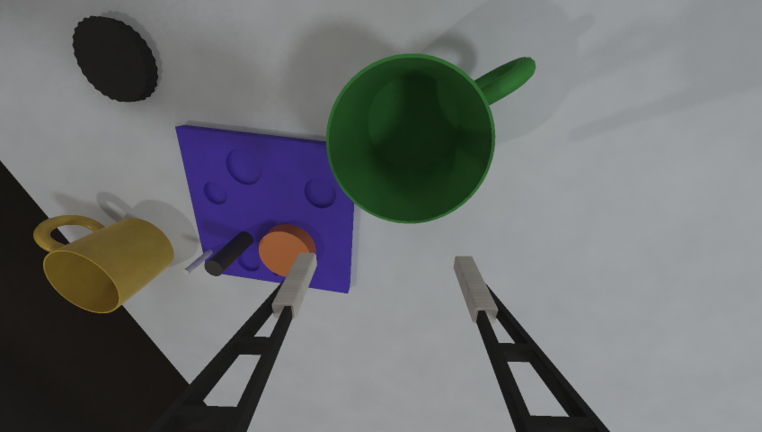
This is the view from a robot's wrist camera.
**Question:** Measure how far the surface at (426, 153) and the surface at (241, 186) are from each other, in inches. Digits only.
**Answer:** 7

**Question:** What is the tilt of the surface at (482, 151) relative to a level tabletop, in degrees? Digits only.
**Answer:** 87

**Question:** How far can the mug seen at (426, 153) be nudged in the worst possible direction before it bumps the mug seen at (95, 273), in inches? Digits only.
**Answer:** 9

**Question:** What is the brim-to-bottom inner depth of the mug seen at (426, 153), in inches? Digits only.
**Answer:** 3

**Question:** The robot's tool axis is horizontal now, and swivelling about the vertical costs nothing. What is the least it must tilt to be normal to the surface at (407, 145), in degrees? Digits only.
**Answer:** 90

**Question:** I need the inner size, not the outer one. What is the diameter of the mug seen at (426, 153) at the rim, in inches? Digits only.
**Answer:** 3

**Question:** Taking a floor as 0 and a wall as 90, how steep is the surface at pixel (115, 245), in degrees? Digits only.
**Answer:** 89

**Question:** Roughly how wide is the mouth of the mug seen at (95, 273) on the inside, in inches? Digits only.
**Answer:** 3

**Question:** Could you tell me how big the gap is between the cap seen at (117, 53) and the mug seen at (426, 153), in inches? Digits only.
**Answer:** 7

